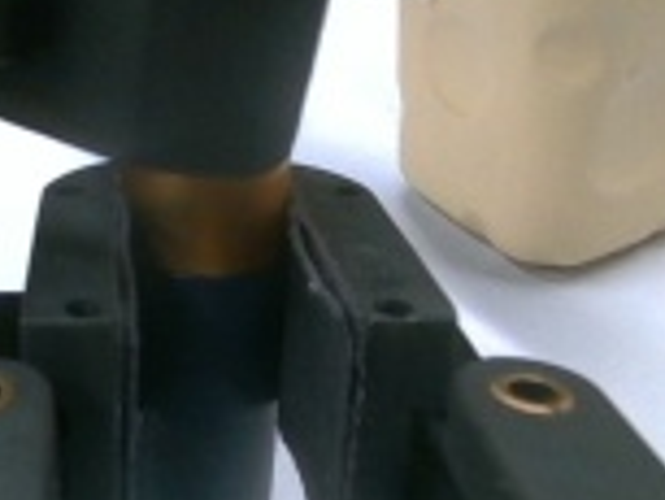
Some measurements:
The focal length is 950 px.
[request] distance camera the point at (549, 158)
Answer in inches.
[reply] 11.2 in
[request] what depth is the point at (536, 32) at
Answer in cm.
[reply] 26.2 cm
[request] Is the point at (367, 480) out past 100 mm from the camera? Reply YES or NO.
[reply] NO
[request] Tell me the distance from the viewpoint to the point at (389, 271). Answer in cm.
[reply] 7.6 cm
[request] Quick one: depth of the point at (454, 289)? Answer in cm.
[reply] 30.7 cm
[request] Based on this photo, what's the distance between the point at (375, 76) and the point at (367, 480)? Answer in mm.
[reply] 370 mm
